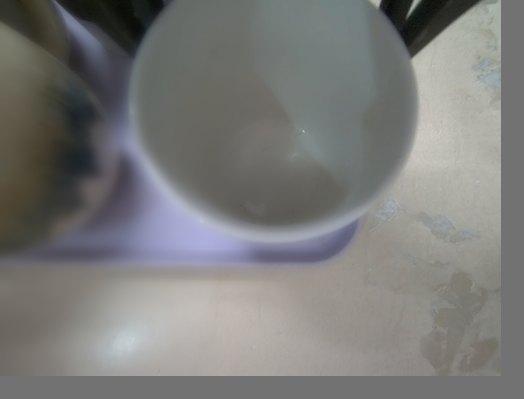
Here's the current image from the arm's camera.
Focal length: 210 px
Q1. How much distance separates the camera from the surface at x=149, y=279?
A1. 0.143 m

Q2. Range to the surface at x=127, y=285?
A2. 0.144 m

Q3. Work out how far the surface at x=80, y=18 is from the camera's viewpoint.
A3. 0.150 m

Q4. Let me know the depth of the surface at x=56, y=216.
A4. 0.105 m

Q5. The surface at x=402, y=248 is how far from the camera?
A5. 0.130 m

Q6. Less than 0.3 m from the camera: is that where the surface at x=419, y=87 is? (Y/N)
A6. Y

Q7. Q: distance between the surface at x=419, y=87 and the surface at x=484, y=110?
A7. 0.051 m

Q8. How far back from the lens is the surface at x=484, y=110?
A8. 0.144 m

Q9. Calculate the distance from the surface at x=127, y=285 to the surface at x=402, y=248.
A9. 0.183 m

